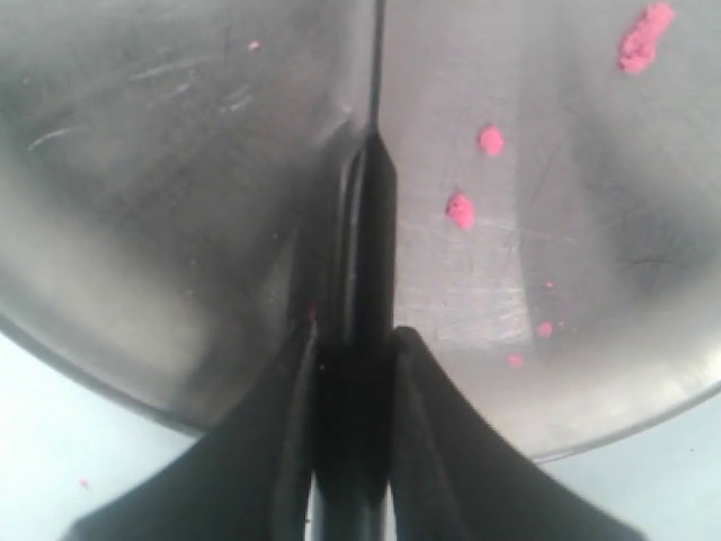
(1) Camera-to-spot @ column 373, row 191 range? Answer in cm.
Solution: 11.8 centimetres
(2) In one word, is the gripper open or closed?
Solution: closed
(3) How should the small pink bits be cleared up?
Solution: sweep them together gently without squashing them
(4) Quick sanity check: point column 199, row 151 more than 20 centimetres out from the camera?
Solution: No
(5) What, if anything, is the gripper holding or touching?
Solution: a long, thin tool with a black handle
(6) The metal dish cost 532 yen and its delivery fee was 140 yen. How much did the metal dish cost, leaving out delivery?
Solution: 532 yen
